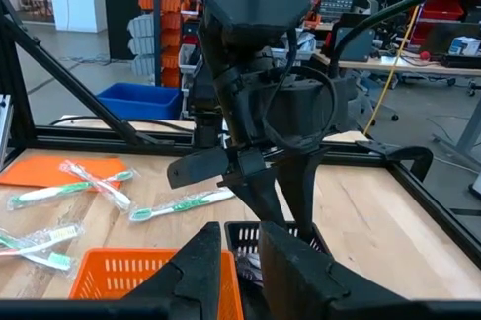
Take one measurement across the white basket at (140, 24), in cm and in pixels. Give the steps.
Real span: about 19.8 cm
Edge pixels: (127, 26), (152, 24)
Span in the image = sqrt((152 - 127)^2 + (26 - 24)^2) = 25 px
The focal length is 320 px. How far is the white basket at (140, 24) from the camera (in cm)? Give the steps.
Distance = focal length * real span / span in the image = 320 * 19.8 / 25 = 253.4 cm
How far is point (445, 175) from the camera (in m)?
2.38
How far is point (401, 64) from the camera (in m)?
2.00
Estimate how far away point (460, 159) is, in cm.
258.3
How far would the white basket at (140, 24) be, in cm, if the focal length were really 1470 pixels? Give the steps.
Distance = focal length * real span / span in the image = 1470 * 19.8 / 25 = 1164.2 cm
